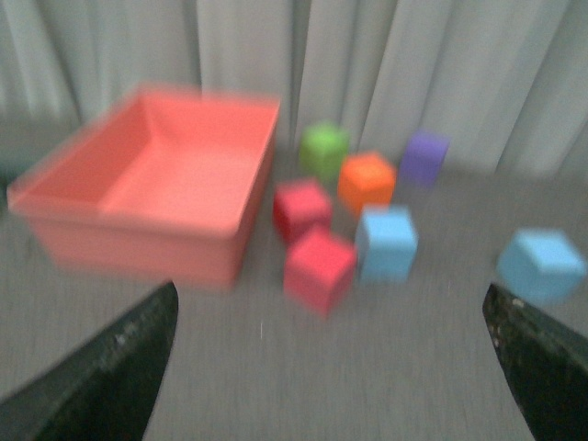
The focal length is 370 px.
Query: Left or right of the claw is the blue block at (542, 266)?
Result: Right.
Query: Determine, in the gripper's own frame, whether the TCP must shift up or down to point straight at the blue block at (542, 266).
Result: Down.
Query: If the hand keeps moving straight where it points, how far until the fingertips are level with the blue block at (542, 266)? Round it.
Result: 25 centimetres.
